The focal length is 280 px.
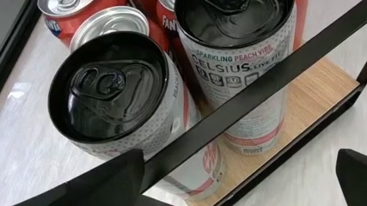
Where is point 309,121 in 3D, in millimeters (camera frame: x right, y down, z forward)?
(114, 17, 241)

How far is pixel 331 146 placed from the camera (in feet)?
0.882

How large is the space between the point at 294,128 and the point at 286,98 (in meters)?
0.067

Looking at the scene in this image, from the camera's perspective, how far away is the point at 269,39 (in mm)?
113

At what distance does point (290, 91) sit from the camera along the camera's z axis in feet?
0.851

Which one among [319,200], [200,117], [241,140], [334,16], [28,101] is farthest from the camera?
[28,101]

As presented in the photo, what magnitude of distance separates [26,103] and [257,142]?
33.5cm

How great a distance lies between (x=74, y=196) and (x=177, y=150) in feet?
0.189

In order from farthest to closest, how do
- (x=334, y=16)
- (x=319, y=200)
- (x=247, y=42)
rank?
(x=334, y=16), (x=319, y=200), (x=247, y=42)

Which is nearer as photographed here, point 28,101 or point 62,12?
point 62,12

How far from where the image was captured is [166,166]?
12.0 cm

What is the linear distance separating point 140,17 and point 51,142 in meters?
0.250

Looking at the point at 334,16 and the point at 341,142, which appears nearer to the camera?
the point at 341,142

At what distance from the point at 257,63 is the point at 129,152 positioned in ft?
0.217

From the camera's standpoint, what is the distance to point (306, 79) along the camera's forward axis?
0.853 ft

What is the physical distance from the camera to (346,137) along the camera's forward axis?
269 millimetres

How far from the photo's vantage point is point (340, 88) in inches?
9.73

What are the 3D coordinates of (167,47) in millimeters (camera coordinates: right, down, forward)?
(-10, -37, 189)

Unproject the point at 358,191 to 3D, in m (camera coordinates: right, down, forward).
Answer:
(0.057, 0.029, 0.085)

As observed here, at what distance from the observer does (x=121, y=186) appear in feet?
0.290

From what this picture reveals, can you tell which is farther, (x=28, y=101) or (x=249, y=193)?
(x=28, y=101)

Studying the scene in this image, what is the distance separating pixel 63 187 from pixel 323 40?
12.2cm

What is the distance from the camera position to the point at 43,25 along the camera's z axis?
18.69 inches
